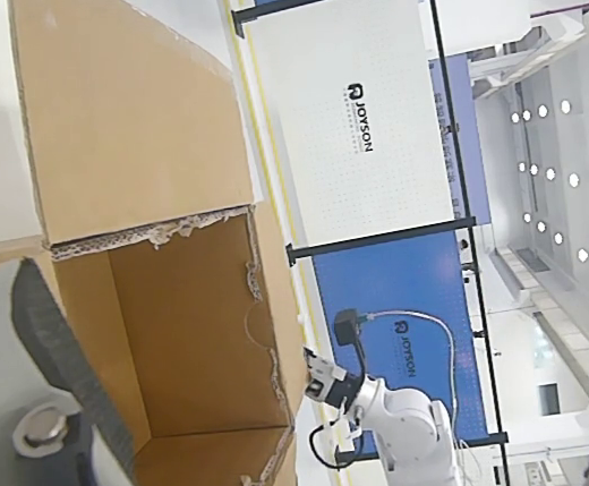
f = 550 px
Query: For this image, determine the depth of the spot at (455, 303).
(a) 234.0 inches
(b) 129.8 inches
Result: b
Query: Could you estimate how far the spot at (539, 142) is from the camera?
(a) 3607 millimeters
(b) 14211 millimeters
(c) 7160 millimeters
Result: c
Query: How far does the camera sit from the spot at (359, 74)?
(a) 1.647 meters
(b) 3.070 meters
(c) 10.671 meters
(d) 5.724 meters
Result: b
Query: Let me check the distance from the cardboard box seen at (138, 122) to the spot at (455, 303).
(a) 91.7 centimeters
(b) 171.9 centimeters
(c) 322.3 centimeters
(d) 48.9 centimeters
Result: c
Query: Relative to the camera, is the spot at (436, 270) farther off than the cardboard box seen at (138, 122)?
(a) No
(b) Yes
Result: b
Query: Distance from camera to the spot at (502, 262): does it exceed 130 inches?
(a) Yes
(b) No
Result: a
